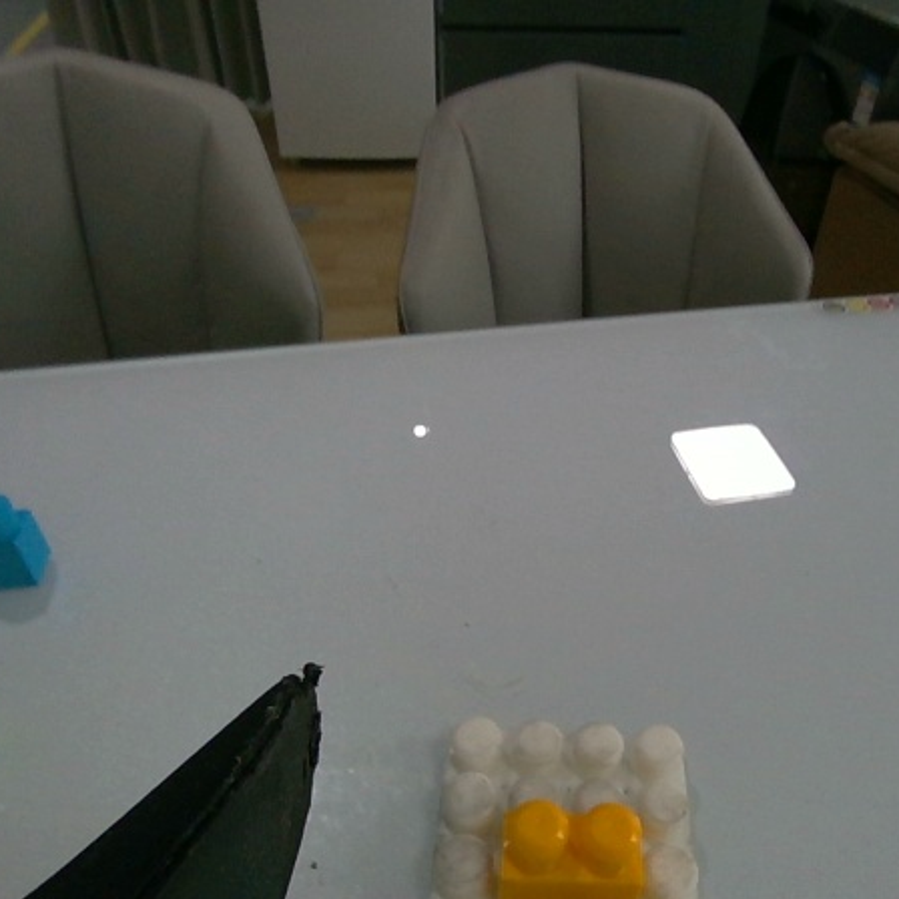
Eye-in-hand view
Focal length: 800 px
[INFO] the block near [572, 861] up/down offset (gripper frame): 24.3 cm down
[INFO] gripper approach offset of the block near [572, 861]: 14.3 cm
